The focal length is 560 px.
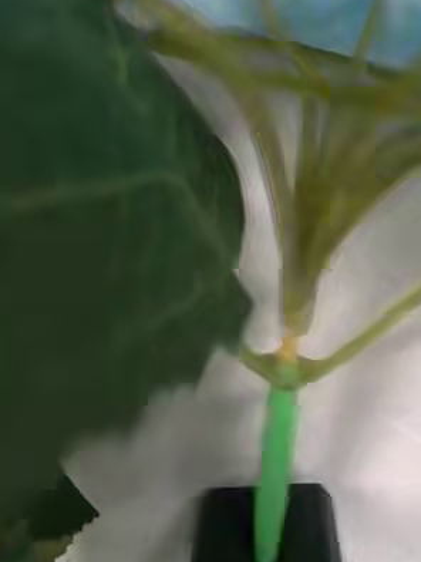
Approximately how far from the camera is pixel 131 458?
0.338 feet

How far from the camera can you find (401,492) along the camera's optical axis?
0.326 feet

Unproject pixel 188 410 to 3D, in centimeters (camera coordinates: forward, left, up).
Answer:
(10.0, 0.4, -2.2)

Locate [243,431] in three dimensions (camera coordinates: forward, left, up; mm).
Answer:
(99, -6, -26)

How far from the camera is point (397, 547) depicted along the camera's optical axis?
10.2cm

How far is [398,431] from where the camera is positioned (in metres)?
0.096

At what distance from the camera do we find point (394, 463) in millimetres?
98

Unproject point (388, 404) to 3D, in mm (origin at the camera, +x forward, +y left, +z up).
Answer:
(95, -30, -21)

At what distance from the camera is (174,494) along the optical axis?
0.104m

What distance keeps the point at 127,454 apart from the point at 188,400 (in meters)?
0.015

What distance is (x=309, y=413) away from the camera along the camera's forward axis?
0.098 meters

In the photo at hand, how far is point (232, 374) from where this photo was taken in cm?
9.7

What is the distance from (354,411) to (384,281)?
2.3 cm

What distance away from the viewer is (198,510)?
0.104m
